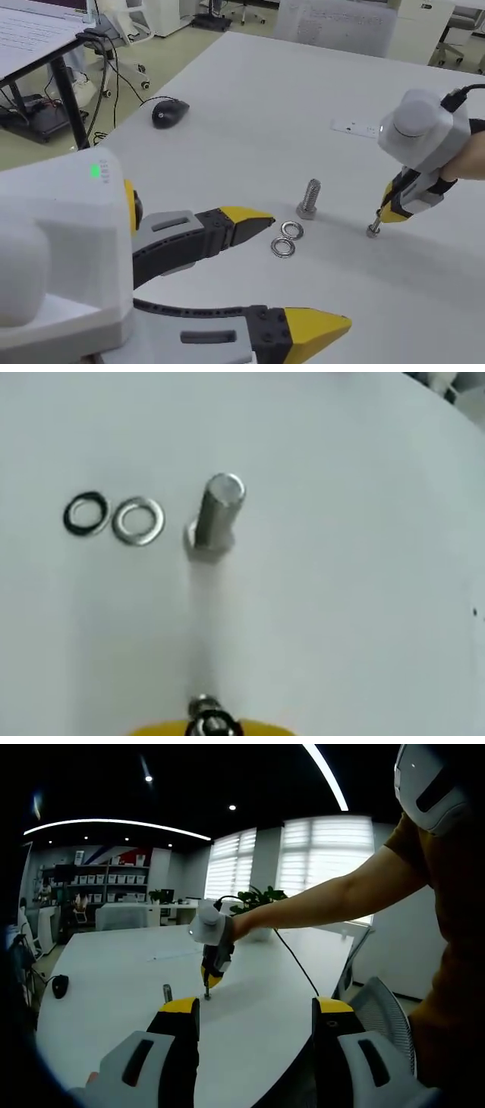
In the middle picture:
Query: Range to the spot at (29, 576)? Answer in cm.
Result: 14.6
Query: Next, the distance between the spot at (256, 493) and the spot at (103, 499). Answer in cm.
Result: 11.0
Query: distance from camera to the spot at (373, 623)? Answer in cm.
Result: 19.8
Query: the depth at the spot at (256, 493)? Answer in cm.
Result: 20.7
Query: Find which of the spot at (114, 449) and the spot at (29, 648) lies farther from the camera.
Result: spot at (114, 449)
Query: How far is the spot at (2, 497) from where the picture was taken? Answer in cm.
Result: 15.8
